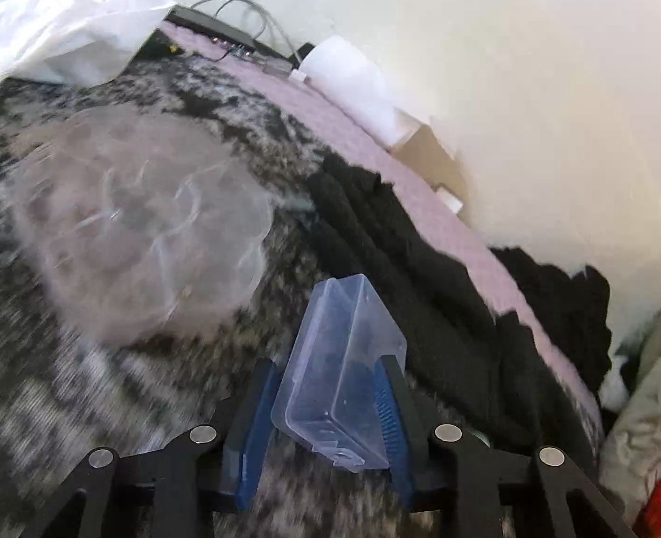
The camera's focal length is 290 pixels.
Distance of pixel 96,131 from the lens in inches? Just the number.
Answer:
4.8
Distance of pixel 162,89 from the lens in inches? Just the number.
Answer:
7.6
Distance of pixel 165,481 from the lens in inches? Just the number.
Answer:
1.8
